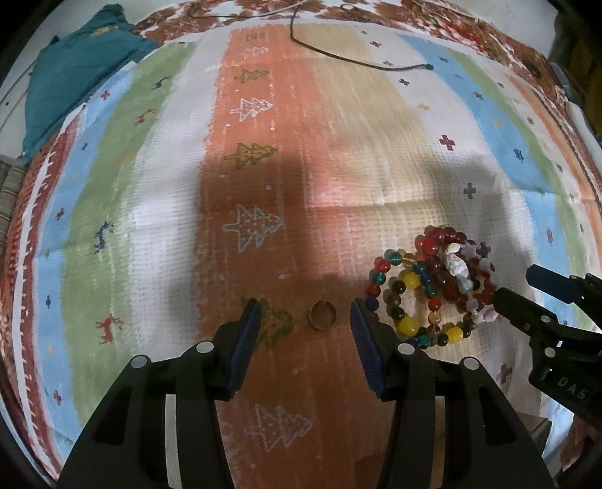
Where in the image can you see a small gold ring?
[323, 315]

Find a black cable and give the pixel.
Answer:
(361,62)

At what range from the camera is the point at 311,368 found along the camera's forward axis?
0.127m

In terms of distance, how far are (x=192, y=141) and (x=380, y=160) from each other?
16.7 centimetres

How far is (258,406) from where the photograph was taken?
115mm

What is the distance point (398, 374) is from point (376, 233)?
4.20 inches

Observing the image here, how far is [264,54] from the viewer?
0.742ft

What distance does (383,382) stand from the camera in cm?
6.4

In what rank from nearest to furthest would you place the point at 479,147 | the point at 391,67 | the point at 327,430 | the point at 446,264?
the point at 327,430 < the point at 446,264 < the point at 479,147 < the point at 391,67

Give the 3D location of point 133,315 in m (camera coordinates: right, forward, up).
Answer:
(-0.129, 0.133, -0.050)

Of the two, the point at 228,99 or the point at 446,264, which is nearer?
the point at 446,264

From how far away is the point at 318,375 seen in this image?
126 millimetres

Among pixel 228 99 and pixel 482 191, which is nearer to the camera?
pixel 482 191

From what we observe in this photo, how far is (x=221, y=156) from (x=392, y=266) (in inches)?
6.21

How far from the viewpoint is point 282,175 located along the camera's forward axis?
0.550 ft

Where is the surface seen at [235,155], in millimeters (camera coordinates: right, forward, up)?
(-57, 173, 76)

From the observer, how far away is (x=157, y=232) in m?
0.150

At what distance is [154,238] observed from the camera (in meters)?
0.148

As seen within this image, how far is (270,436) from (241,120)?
0.826 feet
